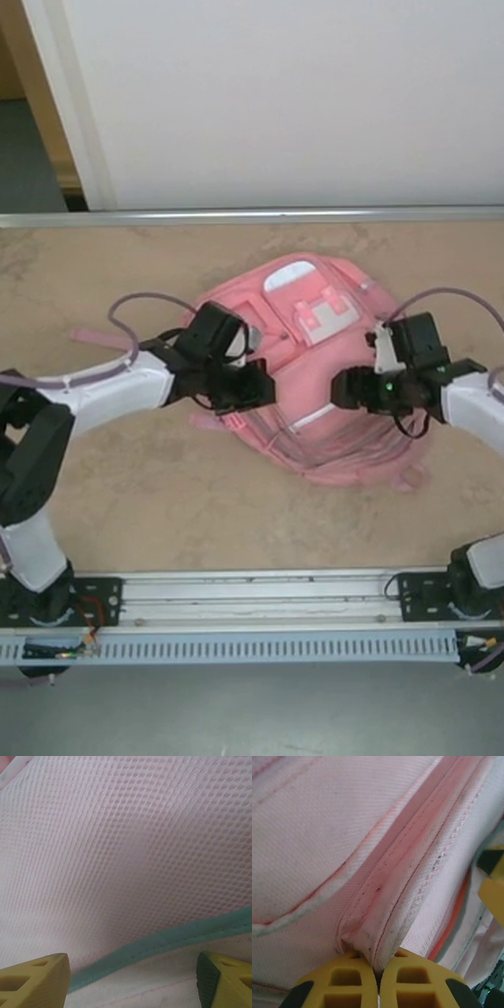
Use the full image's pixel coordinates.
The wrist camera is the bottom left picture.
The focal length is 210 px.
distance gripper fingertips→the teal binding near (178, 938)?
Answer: around 0.9 inches
